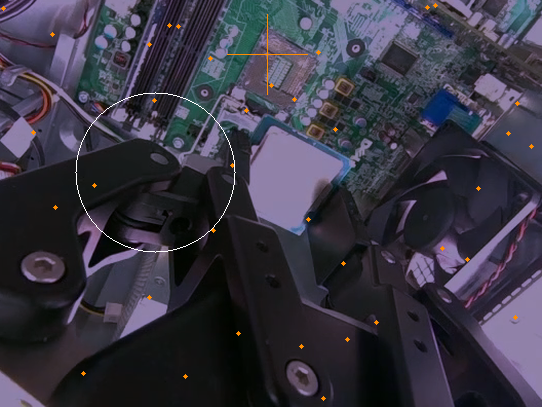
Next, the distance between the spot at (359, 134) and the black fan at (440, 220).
Best guess: 10.9 centimeters.
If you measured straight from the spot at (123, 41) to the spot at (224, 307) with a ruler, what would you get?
About 23.2 centimeters, straight-line.
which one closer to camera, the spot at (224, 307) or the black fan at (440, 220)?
It's the spot at (224, 307).
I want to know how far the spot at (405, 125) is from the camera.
Approximately 29.9 centimeters.
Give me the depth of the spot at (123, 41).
25.5 centimeters or so.
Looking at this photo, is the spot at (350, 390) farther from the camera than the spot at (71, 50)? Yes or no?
no
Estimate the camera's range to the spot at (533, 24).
I'd say 26.7 centimeters.
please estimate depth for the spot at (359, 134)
Its depth is about 30.2 centimeters.
